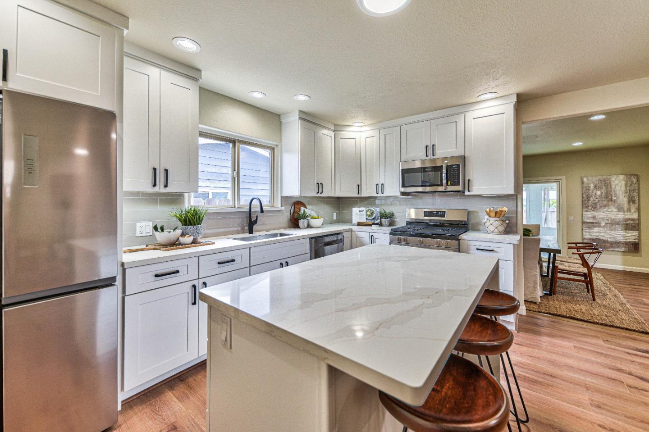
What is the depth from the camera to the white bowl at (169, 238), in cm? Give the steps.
Opposite edges: (154, 235), (181, 231)
Actual span across the view ≈ 21.4 cm
Span in pixels = √((181 − 154)² + (235 − 231)²) = 27 px
Focal length ≈ 280 px
Distance from the camera = focal length × actual span ÷ span in pixels = 280 × 21.4 ÷ 27 = 221.9 cm
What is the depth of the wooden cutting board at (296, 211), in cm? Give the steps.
Opposite edges: (303, 202), (292, 226)
Actual span across the view ≈ 36.7 cm
Span in pixels = √((303 − 292)² + (226 − 202)²) = 26 px
Distance from the camera = focal length × actual span ÷ span in pixels = 280 × 36.7 ÷ 26 = 395.2 cm
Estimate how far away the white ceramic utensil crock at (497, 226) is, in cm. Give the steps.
Opposite edges: (483, 221), (508, 221)
Actual span across the view ≈ 27.8 cm
Span in pixels = 508 − 483 = 25 px
Distance from the camera = focal length × actual span ÷ span in pixels = 280 × 27.8 ÷ 25 = 311.4 cm
